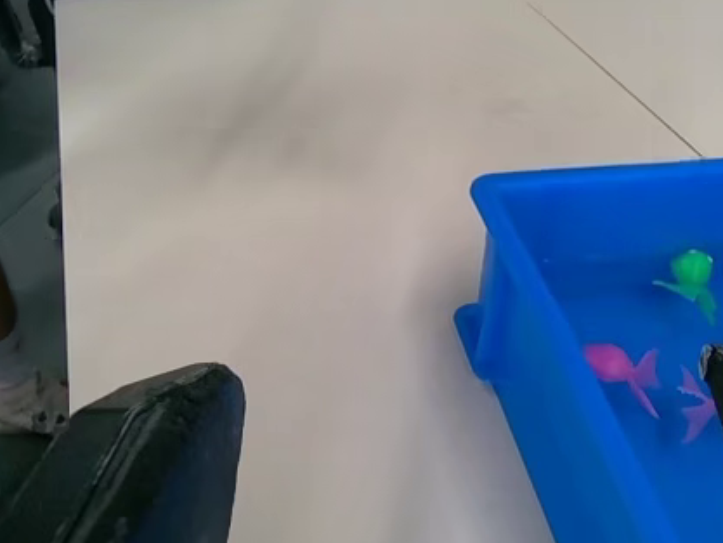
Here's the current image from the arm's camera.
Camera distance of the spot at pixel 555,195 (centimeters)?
~28.2 centimetres.
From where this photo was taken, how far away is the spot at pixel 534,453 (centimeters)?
~25.7 centimetres.
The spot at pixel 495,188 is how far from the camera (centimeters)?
~27.5 centimetres.
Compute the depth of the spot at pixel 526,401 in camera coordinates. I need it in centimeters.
~26.0 centimetres.
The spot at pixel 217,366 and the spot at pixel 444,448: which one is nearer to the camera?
The spot at pixel 217,366.
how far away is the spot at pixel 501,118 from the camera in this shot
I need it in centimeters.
~48.8 centimetres.
